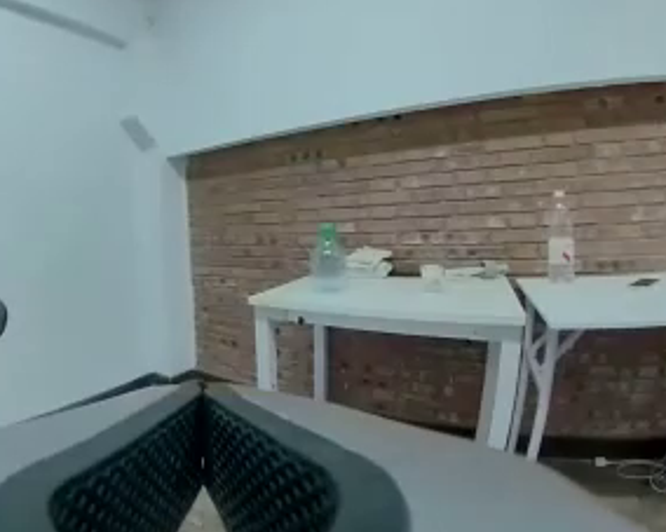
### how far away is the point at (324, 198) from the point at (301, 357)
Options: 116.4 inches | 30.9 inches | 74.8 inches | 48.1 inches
30.9 inches

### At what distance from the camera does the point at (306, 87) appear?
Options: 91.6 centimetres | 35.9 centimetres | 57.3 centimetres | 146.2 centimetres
146.2 centimetres

